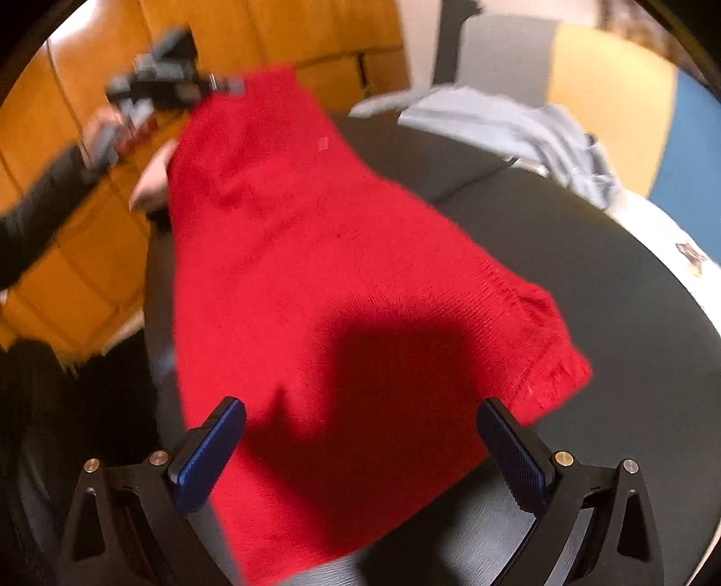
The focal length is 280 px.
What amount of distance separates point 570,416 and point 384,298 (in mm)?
153

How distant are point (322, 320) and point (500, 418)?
13.0 cm

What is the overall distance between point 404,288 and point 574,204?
278 mm

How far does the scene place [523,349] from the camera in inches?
5.67

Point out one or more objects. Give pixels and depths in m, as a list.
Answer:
- red knitted sweater (342, 288): 0.194 m

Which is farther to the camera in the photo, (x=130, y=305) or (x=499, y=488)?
(x=130, y=305)

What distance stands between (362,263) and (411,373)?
0.088 metres

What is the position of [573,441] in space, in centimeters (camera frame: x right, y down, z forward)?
(13.8, 8.1, 12.5)

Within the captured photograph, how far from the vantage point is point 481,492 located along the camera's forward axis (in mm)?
125

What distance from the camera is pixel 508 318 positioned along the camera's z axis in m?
0.153

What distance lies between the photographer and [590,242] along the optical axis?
21.3 centimetres

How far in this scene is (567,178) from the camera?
0.441m

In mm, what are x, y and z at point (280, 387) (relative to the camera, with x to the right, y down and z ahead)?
(-51, 46, 169)

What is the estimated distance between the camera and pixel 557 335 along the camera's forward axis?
14.5cm

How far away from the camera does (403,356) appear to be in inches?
6.43

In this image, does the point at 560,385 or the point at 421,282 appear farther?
the point at 421,282

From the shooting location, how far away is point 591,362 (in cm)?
15.1

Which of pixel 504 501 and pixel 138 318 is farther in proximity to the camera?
pixel 138 318
